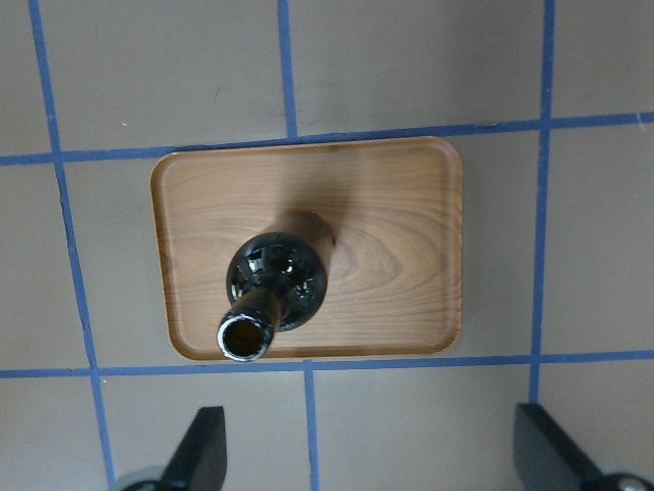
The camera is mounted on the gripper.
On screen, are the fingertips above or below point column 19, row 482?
The fingertips appear above point column 19, row 482 in the 2D image.
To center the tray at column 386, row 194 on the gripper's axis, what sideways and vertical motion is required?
It's 4.4 cm to the right and 7.6 cm up in the gripper's frame.
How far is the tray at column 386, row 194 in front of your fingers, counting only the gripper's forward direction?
The tray at column 386, row 194: 32.2 cm.
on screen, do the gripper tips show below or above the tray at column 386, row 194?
The gripper tips appear below the tray at column 386, row 194 in the shot.
